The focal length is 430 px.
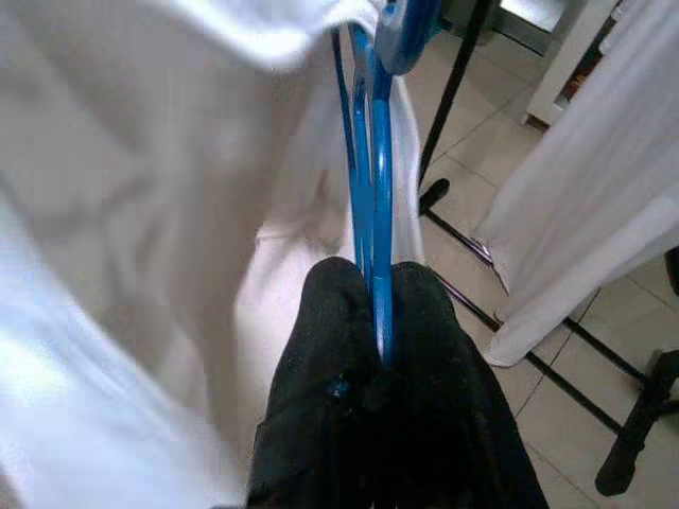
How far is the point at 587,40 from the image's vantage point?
42.57 inches

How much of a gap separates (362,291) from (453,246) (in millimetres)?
1021

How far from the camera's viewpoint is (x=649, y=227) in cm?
53.7

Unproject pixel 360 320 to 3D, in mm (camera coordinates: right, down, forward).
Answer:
(3, 12, 71)

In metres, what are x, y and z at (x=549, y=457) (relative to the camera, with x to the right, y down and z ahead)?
(0.401, 0.394, 0.811)

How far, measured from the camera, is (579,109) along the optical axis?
69.1 centimetres

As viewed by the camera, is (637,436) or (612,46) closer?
(612,46)

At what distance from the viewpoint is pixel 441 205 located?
3.726 ft

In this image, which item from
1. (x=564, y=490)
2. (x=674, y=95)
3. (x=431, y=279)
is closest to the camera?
(x=431, y=279)

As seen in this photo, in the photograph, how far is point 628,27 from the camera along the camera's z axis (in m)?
0.595

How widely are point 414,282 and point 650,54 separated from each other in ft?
2.292

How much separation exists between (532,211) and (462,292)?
0.246 meters

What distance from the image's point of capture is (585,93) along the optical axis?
67.5cm

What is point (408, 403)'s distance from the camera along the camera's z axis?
0.062m

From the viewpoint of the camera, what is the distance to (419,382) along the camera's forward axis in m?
0.063

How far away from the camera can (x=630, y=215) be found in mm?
554

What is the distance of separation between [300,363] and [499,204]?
0.954 metres

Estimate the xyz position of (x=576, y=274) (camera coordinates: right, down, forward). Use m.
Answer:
(0.365, 0.034, 0.652)

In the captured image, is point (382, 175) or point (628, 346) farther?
point (628, 346)

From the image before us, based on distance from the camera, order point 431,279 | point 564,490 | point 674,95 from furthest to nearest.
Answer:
point 564,490, point 674,95, point 431,279

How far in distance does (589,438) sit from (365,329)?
972 millimetres

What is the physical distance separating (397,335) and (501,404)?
19mm

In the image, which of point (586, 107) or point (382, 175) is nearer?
point (382, 175)
